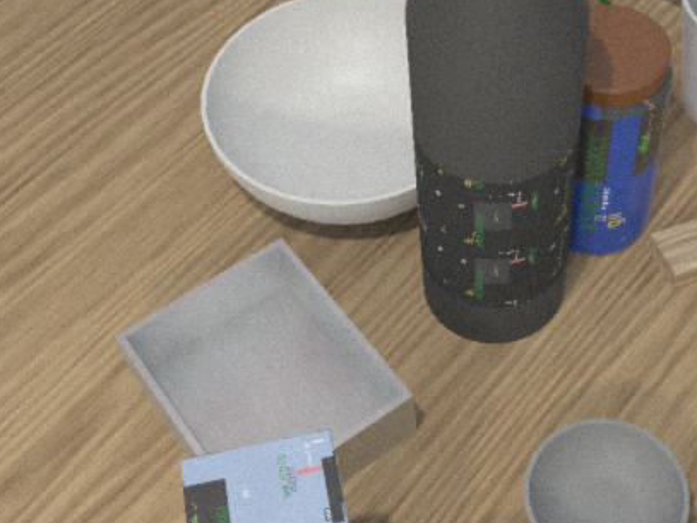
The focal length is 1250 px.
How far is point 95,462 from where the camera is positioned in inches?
28.83

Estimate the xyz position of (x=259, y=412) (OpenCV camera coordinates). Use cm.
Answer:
(-5.1, 8.7, 73.7)

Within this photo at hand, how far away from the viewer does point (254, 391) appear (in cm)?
74.5

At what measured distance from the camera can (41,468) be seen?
73.3 cm

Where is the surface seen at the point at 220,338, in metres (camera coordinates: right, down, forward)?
(-0.077, 0.046, 0.768)

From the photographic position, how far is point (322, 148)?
0.846m

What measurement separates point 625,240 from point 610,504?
6.77 inches

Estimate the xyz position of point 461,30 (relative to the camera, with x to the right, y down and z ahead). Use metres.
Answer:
(0.051, -0.104, 0.558)

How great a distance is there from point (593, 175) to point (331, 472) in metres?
0.266

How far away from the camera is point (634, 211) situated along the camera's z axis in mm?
749

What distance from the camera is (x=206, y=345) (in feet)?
2.515

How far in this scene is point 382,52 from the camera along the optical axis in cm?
86.3

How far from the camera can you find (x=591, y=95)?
2.176 feet

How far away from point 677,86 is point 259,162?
29.4cm

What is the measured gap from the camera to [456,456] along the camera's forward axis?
2.339 ft
